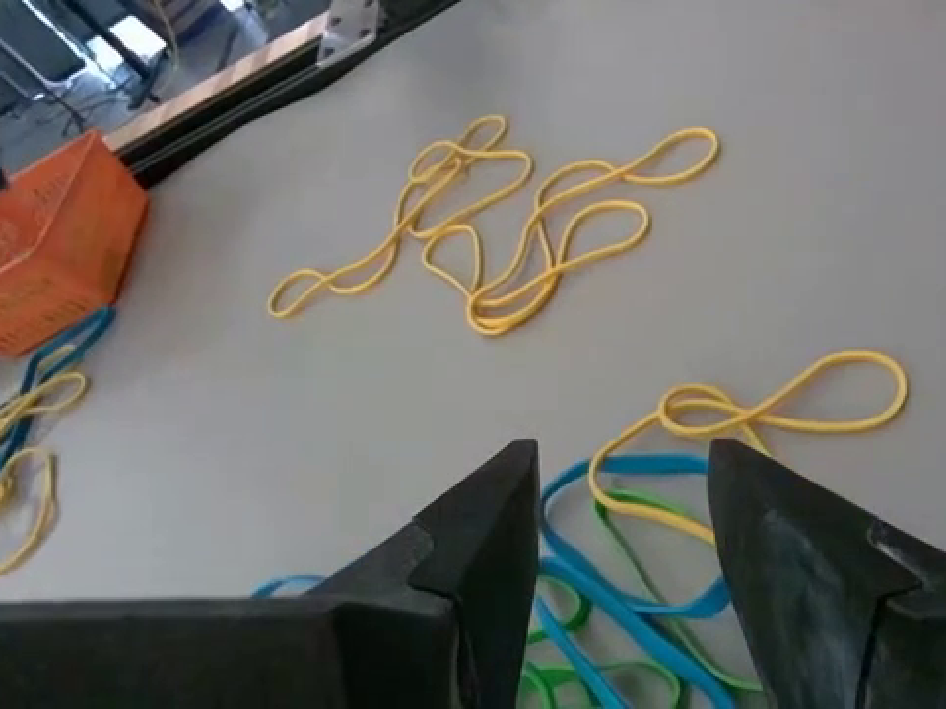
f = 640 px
In the approach direction, what's the distance between the fingertips and the orange basket located at column 30, row 268?
(A) 128 millimeters
(B) 275 millimeters
Answer:
(B) 275 millimeters
Do I correct left or right to get aligned with the orange basket located at column 30, row 268?
(A) right
(B) left
Answer:
(B) left
